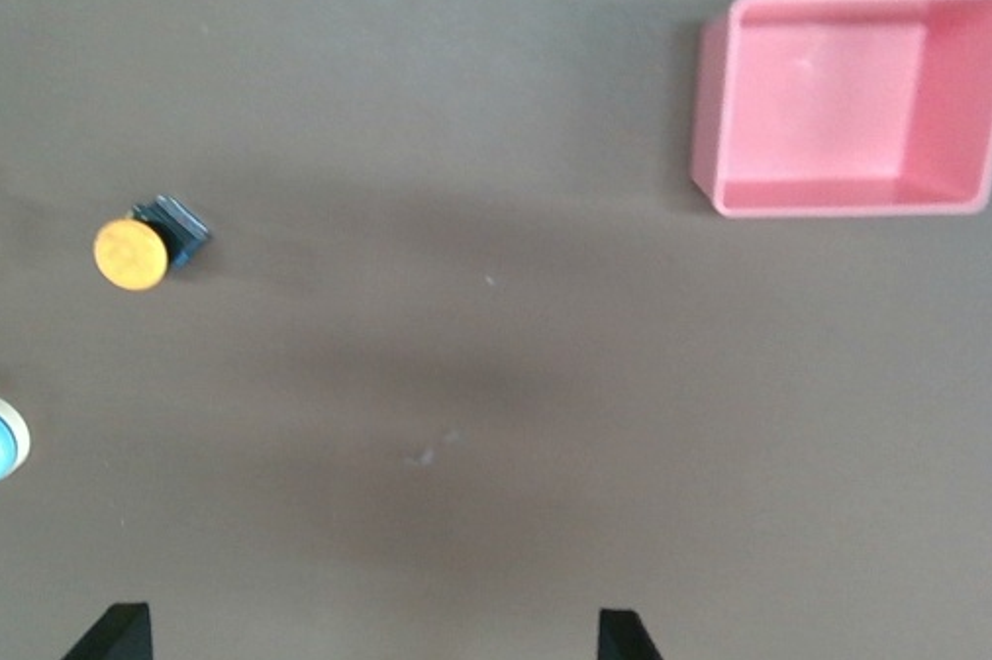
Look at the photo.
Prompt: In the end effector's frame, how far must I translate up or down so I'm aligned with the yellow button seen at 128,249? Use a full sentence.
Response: The gripper's vertical error to the yellow button seen at 128,249, expressed in its own frame, is 8.6 cm up.

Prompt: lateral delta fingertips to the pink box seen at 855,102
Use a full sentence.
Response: For the fingers to line up with the pink box, the hand should shift 26.7 cm right.

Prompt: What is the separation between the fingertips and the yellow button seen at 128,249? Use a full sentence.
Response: The distance from the fingertips to the yellow button seen at 128,249 is 31.6 cm.

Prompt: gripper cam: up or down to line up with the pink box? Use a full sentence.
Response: In the camera picture, the vertical way to aim at the pink box is up.

